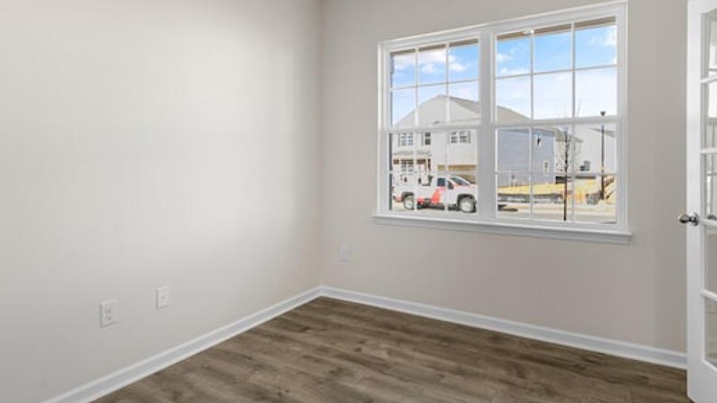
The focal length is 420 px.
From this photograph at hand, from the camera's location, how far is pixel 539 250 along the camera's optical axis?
289 centimetres

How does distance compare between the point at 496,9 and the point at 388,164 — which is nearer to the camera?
the point at 496,9

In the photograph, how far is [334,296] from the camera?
383 cm

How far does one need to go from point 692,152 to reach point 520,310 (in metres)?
1.46

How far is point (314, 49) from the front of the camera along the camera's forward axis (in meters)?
3.72

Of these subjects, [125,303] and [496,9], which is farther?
[496,9]

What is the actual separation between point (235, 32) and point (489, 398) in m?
2.78

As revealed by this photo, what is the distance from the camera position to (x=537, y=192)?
9.65 feet

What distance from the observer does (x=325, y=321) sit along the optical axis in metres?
3.27

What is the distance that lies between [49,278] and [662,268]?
3.31 meters

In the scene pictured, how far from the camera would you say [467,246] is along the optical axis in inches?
125

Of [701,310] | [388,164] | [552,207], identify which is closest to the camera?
[701,310]

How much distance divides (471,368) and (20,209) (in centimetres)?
244

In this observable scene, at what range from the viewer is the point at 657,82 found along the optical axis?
8.10 feet

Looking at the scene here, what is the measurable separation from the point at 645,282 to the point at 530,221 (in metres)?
0.76

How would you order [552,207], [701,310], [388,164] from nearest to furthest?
[701,310] → [552,207] → [388,164]

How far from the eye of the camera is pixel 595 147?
108 inches

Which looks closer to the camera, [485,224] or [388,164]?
[485,224]

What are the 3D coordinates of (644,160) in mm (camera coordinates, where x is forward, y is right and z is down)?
(2526, 1734, -249)

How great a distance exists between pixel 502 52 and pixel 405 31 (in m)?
0.79

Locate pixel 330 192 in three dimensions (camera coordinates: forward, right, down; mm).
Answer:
(3847, -256, -84)

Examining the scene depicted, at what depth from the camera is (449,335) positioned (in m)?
2.99

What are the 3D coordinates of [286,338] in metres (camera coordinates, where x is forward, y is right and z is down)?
(2.96, -0.49, 0.95)
